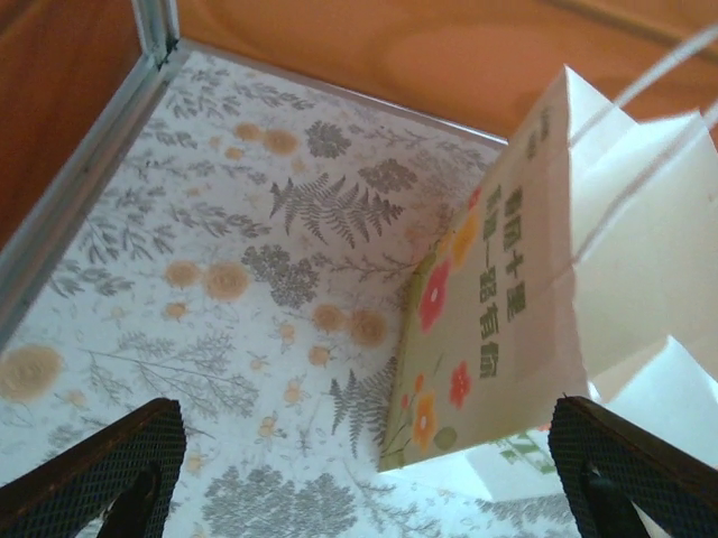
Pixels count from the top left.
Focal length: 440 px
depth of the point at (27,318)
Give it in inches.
Depth: 14.5 in.
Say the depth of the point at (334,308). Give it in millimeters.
Estimated at 440 mm.
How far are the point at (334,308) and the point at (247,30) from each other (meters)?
About 0.404 m apart.
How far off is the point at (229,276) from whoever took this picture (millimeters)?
Depth: 430 mm.
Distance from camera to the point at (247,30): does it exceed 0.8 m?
no
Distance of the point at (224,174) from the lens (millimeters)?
Somewhere near 486 mm.
